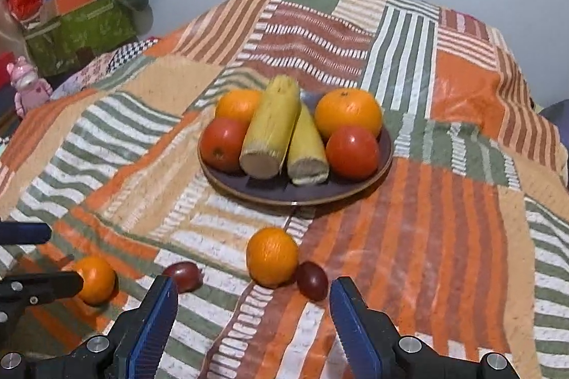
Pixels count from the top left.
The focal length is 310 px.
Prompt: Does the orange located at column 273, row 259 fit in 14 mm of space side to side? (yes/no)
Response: no

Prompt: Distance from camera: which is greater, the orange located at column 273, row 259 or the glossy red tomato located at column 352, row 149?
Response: the glossy red tomato

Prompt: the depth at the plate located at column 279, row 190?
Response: 0.264 m

